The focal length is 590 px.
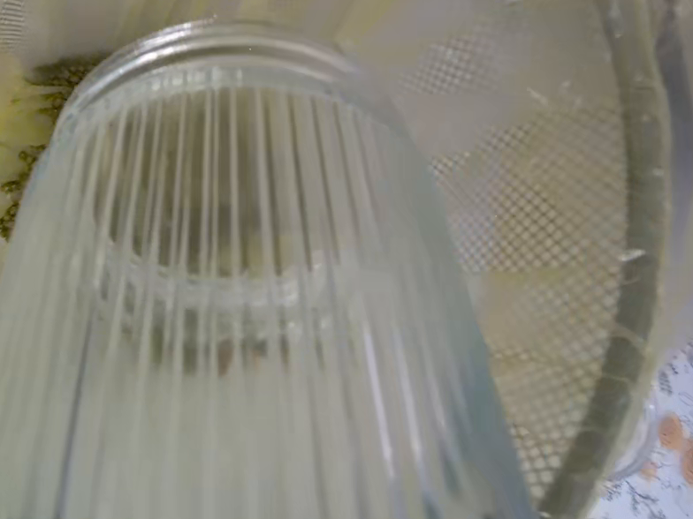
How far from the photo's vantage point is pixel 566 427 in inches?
6.81

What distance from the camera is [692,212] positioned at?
0.173m

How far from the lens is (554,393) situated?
0.179 m

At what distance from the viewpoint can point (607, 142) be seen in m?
0.183

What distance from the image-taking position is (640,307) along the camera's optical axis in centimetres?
17.4

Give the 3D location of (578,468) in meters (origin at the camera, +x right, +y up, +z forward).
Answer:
(0.055, -0.047, 0.167)

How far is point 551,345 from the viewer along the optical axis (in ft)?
0.611

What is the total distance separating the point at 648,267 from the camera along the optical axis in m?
0.176

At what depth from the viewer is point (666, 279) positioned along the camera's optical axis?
0.173 metres

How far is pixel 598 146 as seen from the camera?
0.186 metres
